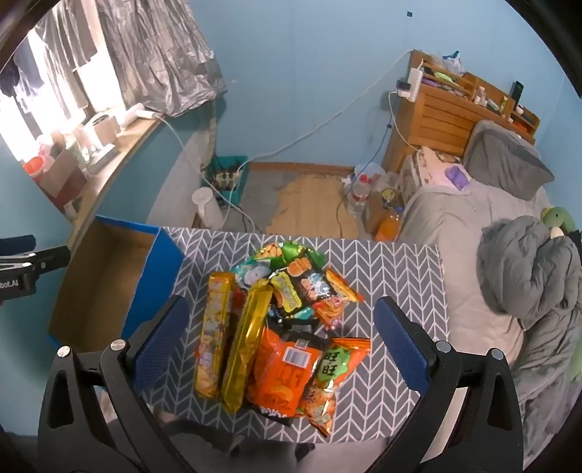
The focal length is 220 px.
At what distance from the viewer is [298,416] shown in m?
0.264

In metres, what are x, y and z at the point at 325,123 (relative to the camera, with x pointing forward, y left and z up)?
(1.202, -0.262, 0.662)

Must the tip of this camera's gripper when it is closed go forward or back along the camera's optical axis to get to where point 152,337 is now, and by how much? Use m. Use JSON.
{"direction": "back", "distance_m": 0.059}

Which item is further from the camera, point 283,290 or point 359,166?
point 359,166

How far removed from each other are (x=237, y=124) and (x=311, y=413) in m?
1.419

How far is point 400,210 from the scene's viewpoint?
998mm

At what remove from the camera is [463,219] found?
729mm

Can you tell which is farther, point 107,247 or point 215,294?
point 107,247

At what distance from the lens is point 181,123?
1012mm

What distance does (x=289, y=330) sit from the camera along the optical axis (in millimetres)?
305

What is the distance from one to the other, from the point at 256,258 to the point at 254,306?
0.274ft

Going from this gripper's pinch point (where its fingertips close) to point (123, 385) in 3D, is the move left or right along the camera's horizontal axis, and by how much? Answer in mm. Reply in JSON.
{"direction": "left", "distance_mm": 49}

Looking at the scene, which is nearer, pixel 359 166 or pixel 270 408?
pixel 270 408

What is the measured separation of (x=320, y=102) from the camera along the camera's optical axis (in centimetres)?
108.9

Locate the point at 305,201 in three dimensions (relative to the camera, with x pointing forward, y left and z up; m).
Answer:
(1.401, -0.151, 0.210)

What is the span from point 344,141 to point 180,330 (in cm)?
143.1

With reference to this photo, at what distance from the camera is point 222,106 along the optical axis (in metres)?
1.149

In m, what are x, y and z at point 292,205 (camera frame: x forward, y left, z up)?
(1.386, -0.066, 0.181)

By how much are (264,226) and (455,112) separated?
4.269 ft

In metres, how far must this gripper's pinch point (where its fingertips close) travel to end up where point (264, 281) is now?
0.223

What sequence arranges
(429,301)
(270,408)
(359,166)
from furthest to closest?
(359,166), (429,301), (270,408)

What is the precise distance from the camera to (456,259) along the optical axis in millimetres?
651

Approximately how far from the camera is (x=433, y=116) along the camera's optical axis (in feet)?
2.761

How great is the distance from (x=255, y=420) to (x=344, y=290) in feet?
0.869

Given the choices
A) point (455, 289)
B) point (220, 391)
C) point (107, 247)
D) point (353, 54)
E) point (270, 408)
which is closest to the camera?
point (270, 408)

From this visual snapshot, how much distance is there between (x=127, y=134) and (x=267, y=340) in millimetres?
953

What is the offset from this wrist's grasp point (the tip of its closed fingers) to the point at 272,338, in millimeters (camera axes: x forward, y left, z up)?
(156, 13, -105)
